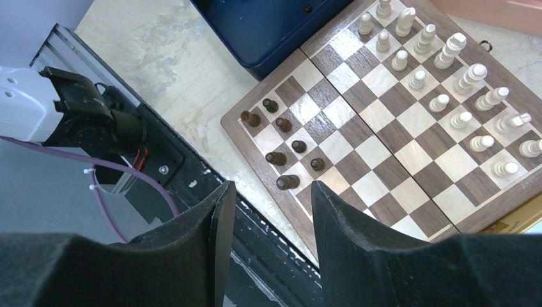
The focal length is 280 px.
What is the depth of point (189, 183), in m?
0.410
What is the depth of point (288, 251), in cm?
35.8
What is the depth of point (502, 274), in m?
0.031
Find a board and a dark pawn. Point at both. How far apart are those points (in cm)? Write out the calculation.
Board: pixel (405, 171), depth ≈ 30.5 cm
Dark pawn: pixel (249, 118), depth ≈ 33.7 cm
Gap in the image plane ≈ 18.6 cm
Depth gap = 33.7 - 30.5 = 3.2 cm
Straight-line distance = sqrt(gap in the image plane^2 + depth gap^2) = sqrt(18.6^2 + 3.2^2) = 18.9 cm
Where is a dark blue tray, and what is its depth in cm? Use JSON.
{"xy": [262, 28], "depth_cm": 39.7}
